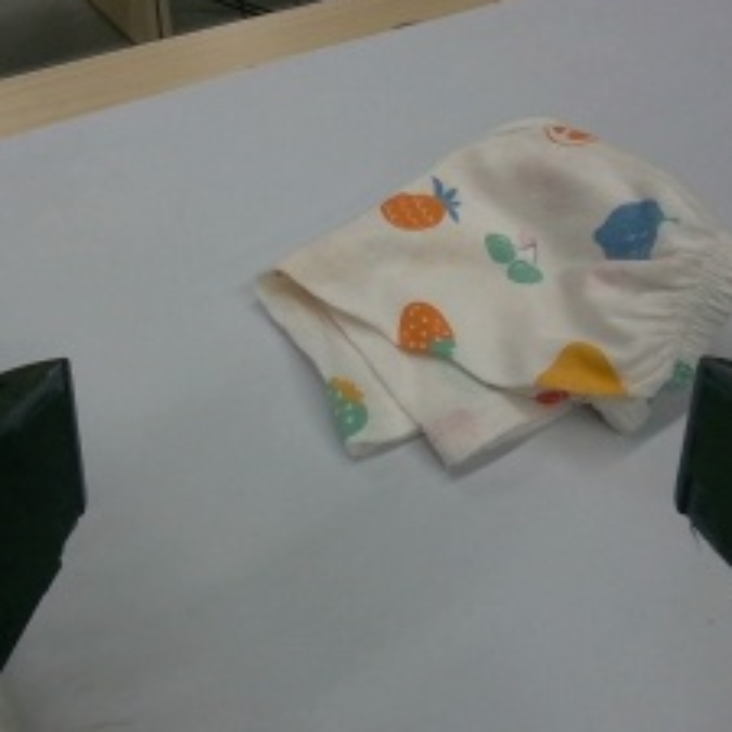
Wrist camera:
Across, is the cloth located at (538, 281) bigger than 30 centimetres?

No

